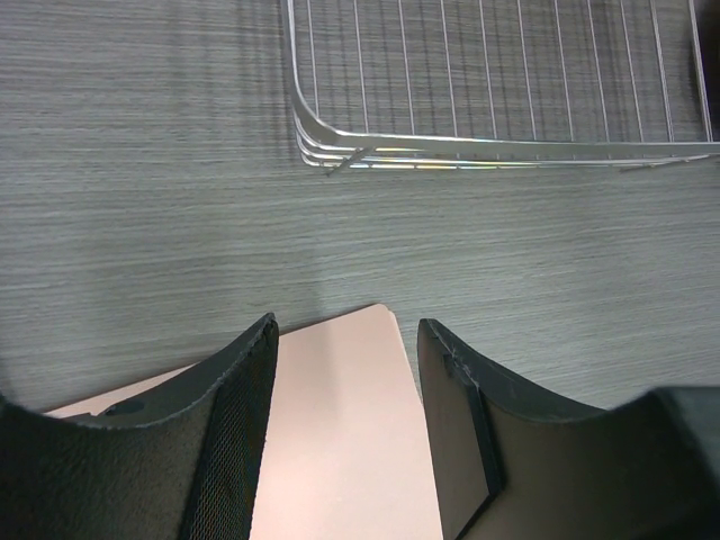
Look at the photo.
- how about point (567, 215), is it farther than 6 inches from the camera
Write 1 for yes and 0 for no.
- 1
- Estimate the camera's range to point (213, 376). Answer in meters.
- ~0.093 meters
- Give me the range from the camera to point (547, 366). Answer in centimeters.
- ~31.1 centimeters
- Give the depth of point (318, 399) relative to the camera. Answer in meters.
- ~0.263 meters
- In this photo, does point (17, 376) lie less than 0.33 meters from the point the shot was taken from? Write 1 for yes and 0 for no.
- 1
